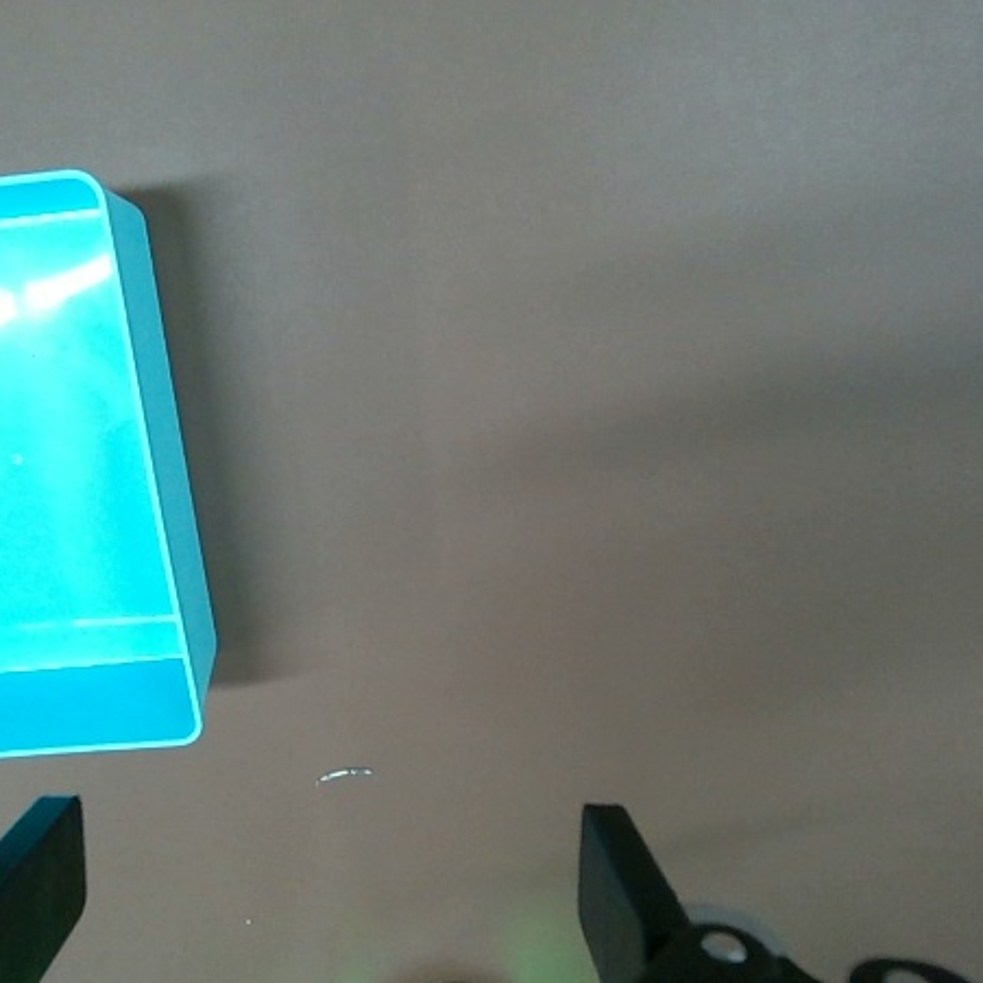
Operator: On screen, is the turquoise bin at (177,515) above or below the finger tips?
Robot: above
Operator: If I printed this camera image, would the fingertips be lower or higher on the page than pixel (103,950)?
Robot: higher
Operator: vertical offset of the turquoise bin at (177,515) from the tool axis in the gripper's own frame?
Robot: up 4.2 cm
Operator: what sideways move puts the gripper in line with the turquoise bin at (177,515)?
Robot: left 11.6 cm
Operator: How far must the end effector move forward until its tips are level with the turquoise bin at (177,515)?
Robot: 34.8 cm
